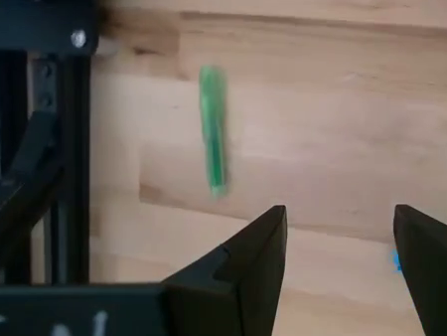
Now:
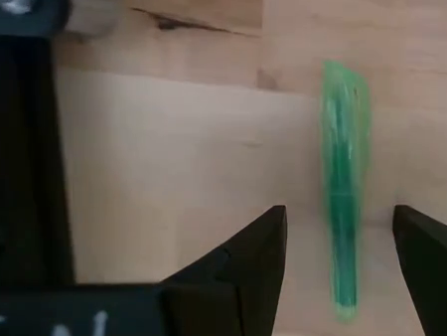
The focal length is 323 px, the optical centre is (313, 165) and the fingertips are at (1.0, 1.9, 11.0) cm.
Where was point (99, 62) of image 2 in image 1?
[110, 68]
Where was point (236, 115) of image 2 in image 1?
[168, 93]
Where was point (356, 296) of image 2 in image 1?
[224, 178]
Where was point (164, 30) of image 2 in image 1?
[138, 54]
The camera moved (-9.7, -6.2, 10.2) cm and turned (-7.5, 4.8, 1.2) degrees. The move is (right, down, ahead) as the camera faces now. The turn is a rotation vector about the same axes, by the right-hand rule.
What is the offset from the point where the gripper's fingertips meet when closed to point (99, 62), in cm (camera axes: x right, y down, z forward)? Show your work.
In image 1: (110, 68)
Lens distortion: small
Corrected for the turn = (110, 68) rotated by (7.5, -4.8, -1.2) degrees = (55, 17)
Shift in y = 17 - 62 = -45 px
Pixels from centre = 17 - 165 = -148 px
Depth = (focal length * move down - pixels from centre * move ahead) / shift = (323 * (-6.2) - (-148) * 10.2) / (-45) = (-2002.6 - (-1509.6)) / (-45) = -493 / (-45) = 11.0 cm
Right of the camera = (x - centre x) * depth / focal length = (99 - 313) * 11.0 / 323 = -7.3 cm
Down from the camera = (y - centre y) * depth / focal length = (62 - 165) * 11.0 / 323 = -3.5 cm
From the fingertips = (right, down, depth) - fingertips = (-7.3, -3.5, 11.0) - (1.0, 1.9, 11.0) = (-8.3, -5.4, 0.0) cm
Is that point where the fingertips would close? no
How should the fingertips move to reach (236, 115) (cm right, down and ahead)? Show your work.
In image 1: (168, 93)
Lens distortion: small
Corrected for the turn = (168, 93) rotated by (7.5, -4.8, -1.2) degrees = (125, 46)
Shift in x = 125 - 236 = -111 px
Pixels from centre = 125 - 313 = -188 px
Depth = (focal length * move right - pixels from centre * move ahead) / shift = (323 * (-9.7) - (-188) * 10.2) / (-111) = (-3133.1 - (-1917.6)) / (-111) = -1215.5 / (-111) = 11.0 cm
Right of the camera = (x - centre x) * depth / focal length = (236 - 313) * 11.0 / 323 = -2.6 cm
Down from the camera = (y - centre y) * depth / focal length = (115 - 165) * 11.0 / 323 = -1.7 cm
From the fingertips = (right, down, depth) - fingertips = (-2.6, -1.7, 11.0) - (1.0, 1.9, 11.0) = (-3.6, -3.6, 0.0) cm
Is that point where the fingertips would close? no
